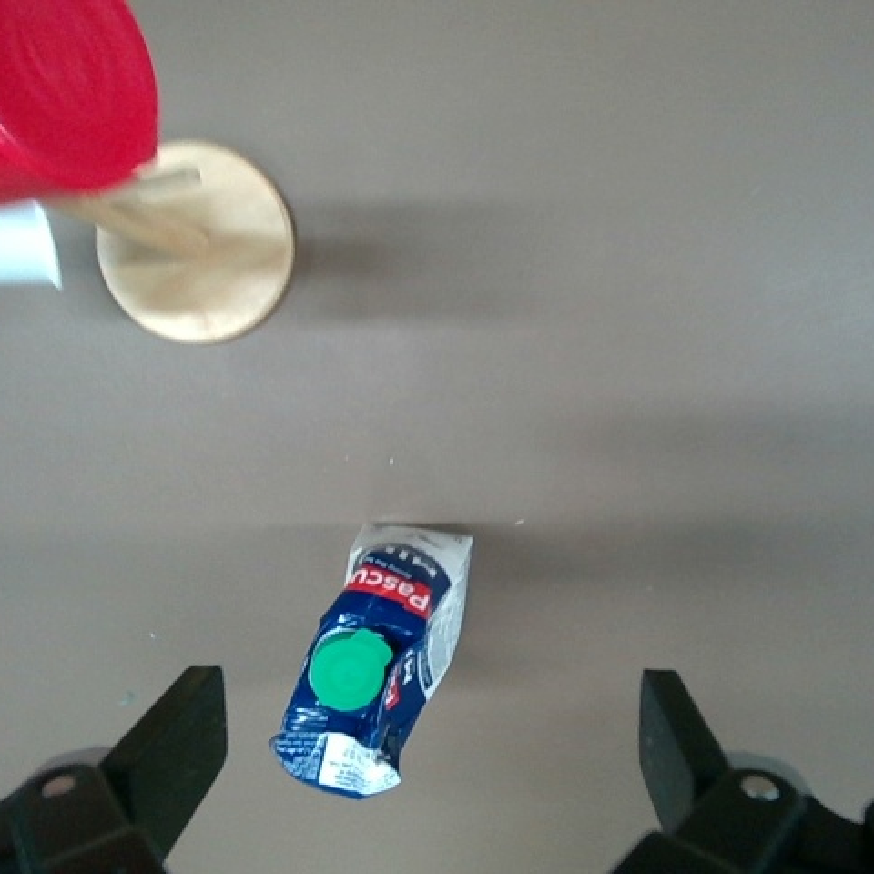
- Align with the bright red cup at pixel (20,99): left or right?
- The answer is left.
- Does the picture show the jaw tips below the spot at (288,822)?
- No.
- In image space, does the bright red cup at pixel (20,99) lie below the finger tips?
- No.
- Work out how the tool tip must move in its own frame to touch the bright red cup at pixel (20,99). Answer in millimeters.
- Go 100 mm left, 145 mm up and 17 mm forward.
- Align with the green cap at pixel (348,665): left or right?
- The answer is left.
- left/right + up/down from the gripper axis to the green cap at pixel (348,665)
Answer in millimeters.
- Aligning the claw with the green cap at pixel (348,665) in the gripper's frame takes 44 mm left and 41 mm down.
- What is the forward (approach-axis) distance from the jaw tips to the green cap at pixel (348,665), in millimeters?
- 127 mm forward.
